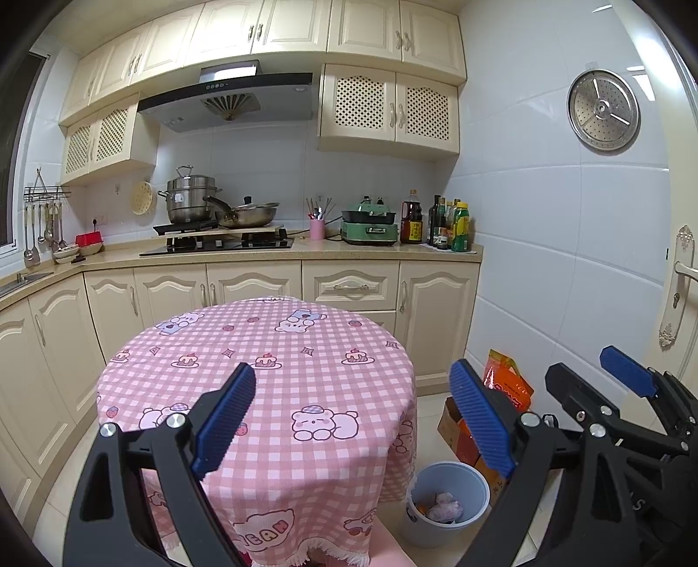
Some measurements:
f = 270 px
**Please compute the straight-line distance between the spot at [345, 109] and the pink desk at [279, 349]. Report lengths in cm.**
My estimate is 120.0 centimetres.

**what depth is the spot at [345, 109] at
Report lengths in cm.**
Roughly 111.2 centimetres.

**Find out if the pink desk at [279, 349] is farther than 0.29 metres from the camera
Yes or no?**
yes

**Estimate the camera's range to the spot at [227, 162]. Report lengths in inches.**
Approximately 53.7 inches.

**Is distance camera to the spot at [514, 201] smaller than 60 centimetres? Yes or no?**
no

